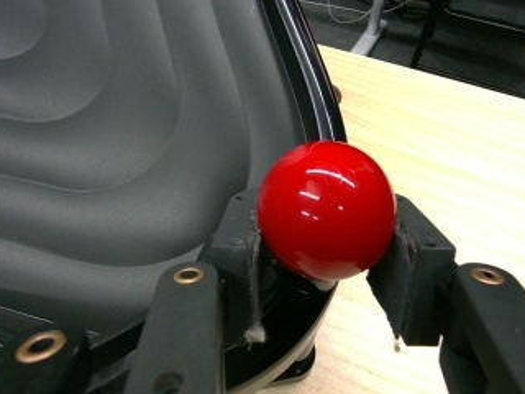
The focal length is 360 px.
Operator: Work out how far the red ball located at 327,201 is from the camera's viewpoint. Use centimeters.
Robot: Approximately 8.0 centimeters.
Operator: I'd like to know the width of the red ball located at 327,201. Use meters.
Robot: About 0.033 meters, judging by the image.
